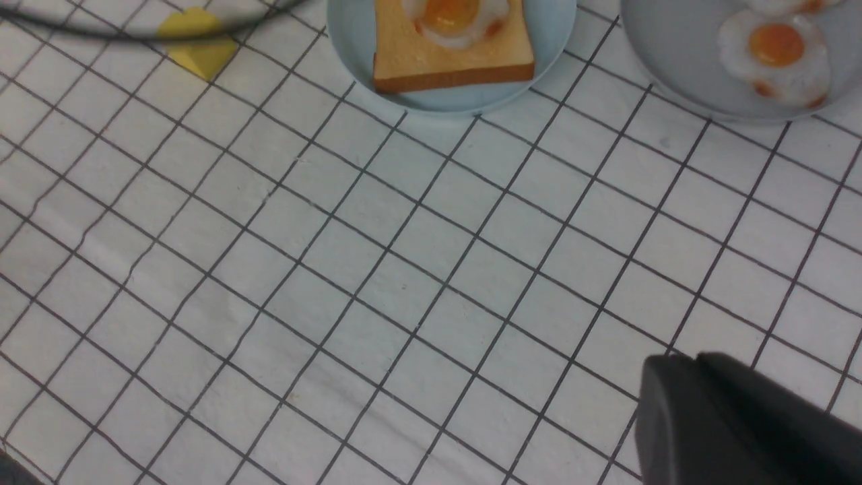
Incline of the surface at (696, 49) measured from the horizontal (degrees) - 0°
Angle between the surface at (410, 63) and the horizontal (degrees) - 4°
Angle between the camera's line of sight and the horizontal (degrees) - 70°
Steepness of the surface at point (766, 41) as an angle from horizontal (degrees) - 8°
